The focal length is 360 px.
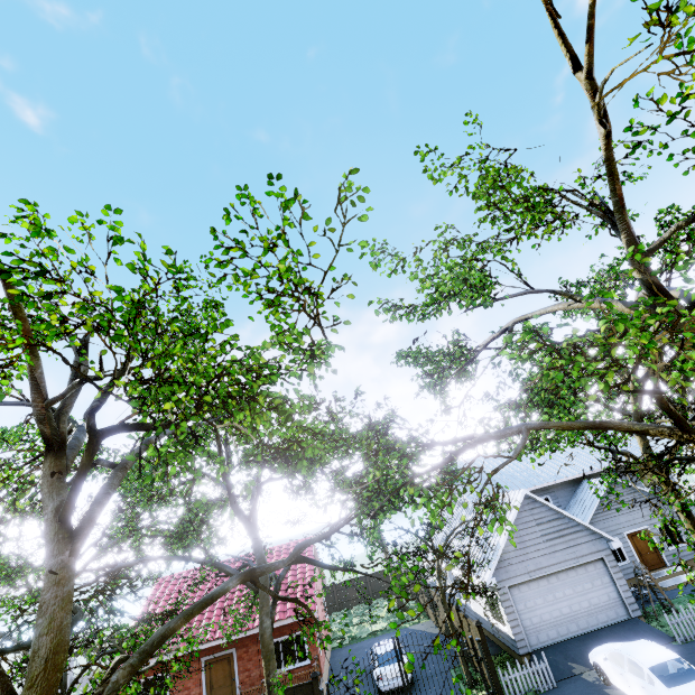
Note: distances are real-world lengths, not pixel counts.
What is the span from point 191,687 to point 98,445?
65.2 ft

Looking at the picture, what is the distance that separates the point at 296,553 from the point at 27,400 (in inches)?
281

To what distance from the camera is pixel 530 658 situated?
15.4 metres

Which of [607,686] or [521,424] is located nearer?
[521,424]

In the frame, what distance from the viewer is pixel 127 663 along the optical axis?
5.29 metres

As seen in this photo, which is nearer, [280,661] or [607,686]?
[607,686]

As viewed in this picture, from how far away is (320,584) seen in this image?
26.3 meters

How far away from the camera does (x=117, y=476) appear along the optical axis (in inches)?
272

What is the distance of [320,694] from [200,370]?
597 inches

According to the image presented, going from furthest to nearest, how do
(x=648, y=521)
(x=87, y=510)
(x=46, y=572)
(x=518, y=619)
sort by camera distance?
1. (x=648, y=521)
2. (x=518, y=619)
3. (x=87, y=510)
4. (x=46, y=572)

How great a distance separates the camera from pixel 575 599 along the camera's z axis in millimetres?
16587

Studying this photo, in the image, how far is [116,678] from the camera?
16.8ft

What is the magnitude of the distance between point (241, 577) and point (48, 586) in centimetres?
291

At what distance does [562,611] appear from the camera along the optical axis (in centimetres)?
1638

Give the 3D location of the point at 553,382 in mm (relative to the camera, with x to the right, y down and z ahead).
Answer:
(5085, 874, 8864)

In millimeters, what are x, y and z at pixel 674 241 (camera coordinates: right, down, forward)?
(9815, -3180, 10783)

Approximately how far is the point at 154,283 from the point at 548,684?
1946 centimetres

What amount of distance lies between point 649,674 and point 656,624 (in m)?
7.07

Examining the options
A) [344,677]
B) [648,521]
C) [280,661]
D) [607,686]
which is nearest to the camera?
[344,677]

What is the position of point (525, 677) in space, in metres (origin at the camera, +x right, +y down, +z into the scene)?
(7.27, 13.51, 14.64)

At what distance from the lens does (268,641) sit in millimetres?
12272

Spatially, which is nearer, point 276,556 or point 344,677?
point 344,677

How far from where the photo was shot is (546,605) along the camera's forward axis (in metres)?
16.5
